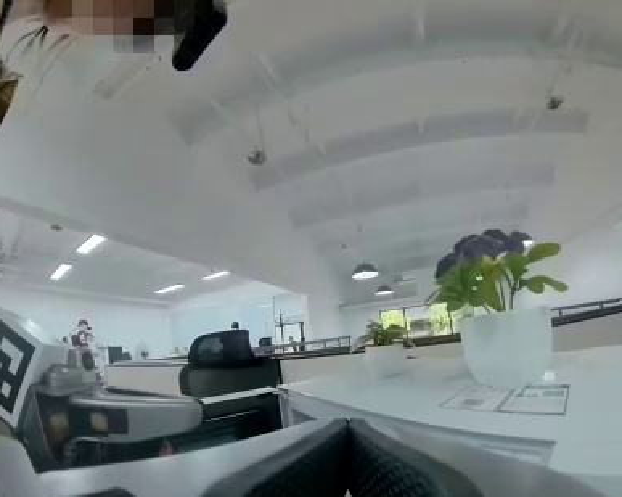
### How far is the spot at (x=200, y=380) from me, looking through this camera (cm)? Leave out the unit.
100.6

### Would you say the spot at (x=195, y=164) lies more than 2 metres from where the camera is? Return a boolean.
True

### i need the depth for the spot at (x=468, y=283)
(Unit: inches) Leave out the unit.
7.3

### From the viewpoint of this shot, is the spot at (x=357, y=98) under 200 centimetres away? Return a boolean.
False

